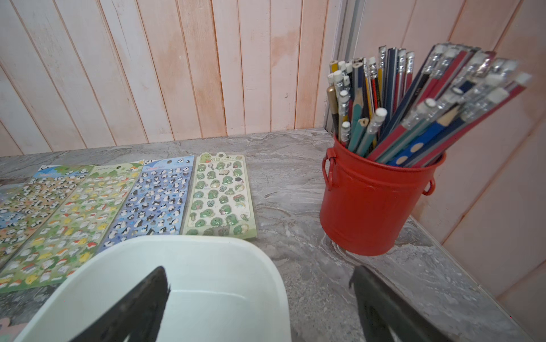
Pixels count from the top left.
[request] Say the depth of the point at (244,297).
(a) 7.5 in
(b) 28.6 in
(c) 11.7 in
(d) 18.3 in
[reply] (a) 7.5 in
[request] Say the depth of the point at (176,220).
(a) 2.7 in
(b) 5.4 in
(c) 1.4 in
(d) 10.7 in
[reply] (d) 10.7 in
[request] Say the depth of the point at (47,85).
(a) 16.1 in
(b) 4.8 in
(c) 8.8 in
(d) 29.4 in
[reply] (a) 16.1 in
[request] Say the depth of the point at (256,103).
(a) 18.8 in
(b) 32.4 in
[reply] (a) 18.8 in
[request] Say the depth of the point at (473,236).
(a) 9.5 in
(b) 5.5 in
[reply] (a) 9.5 in
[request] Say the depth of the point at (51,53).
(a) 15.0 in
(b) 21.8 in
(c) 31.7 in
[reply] (a) 15.0 in
